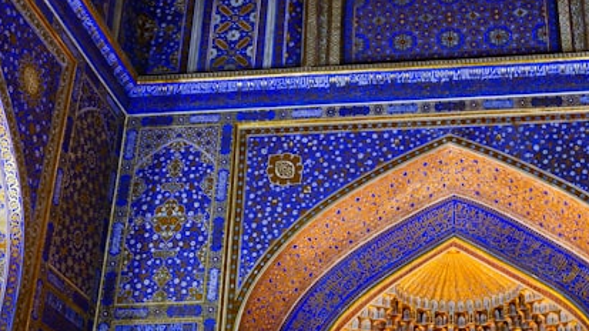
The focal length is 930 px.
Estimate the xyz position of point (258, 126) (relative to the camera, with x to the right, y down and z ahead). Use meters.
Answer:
(-0.30, -0.34, 8.40)

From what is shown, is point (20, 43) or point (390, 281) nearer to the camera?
point (20, 43)

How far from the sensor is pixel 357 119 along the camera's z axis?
8.27 m

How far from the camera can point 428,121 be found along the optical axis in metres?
8.14

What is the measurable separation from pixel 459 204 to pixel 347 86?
1.48 m

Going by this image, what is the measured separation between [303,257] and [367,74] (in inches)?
68.2

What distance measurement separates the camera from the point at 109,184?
823 cm

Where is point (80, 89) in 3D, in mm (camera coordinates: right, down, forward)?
(-1691, -604, 7917)

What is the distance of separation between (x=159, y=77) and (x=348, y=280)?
2.49m

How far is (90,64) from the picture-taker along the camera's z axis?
8073mm

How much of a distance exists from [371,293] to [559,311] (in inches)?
77.3

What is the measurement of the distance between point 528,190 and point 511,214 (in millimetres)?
397

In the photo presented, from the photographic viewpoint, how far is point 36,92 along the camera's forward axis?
722 cm

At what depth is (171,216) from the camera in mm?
8078

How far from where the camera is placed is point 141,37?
30.0 feet

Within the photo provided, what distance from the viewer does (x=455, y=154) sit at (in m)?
7.99

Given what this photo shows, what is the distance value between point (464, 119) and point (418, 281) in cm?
207

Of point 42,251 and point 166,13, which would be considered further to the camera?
point 166,13

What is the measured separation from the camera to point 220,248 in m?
7.83

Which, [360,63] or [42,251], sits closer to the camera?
[42,251]

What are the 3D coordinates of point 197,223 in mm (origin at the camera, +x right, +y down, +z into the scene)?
(-793, 490, 7991)
